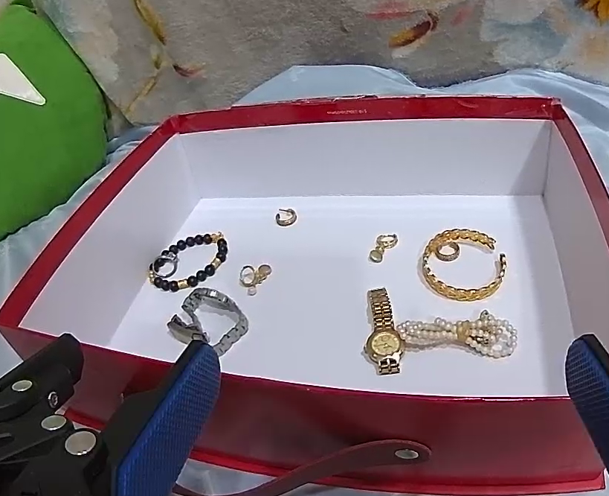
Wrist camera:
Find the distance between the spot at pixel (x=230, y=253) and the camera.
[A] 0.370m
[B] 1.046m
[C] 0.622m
[A] 0.370m

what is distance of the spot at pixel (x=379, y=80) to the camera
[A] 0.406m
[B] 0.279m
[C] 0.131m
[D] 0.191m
[A] 0.406m

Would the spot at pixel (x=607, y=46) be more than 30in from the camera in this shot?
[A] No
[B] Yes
[A] No

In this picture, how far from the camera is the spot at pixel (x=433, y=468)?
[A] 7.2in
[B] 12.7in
[A] 7.2in

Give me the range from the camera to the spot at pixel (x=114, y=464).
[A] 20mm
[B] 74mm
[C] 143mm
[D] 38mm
[B] 74mm

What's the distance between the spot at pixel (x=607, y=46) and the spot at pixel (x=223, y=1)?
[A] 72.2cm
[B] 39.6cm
[B] 39.6cm

